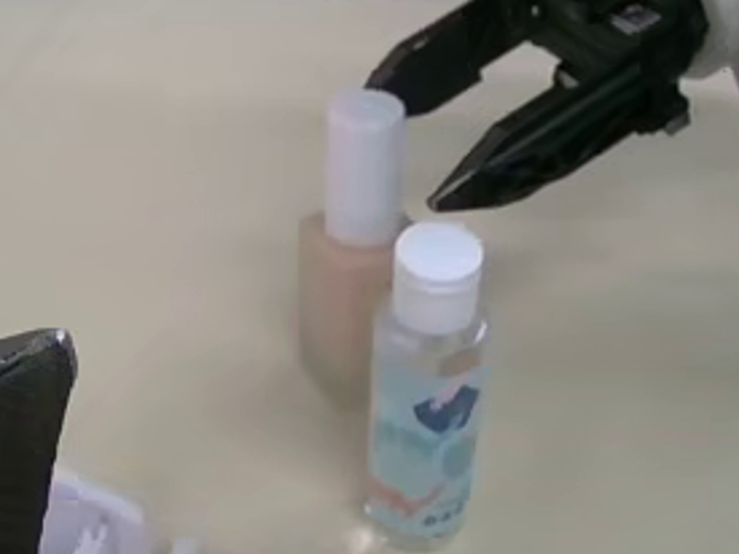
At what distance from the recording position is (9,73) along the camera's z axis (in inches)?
22.24

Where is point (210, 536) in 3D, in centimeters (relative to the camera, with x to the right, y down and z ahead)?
(-4.9, 7.9, 32.1)

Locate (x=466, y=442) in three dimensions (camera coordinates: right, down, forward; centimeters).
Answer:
(2.7, 4.7, 30.2)

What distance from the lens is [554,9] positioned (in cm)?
35.0

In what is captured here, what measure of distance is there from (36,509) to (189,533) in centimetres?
24.0

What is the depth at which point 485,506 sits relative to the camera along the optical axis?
1.107 feet

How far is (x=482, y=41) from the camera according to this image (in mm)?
374

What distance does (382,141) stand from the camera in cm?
32.5

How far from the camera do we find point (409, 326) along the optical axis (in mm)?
280

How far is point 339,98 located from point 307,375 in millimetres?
105

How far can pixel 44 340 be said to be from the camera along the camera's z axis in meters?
0.094

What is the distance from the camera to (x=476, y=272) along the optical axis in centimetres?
27.4

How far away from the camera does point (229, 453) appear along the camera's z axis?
1.147 feet

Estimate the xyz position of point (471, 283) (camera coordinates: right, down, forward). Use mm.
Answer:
(26, 2, 275)
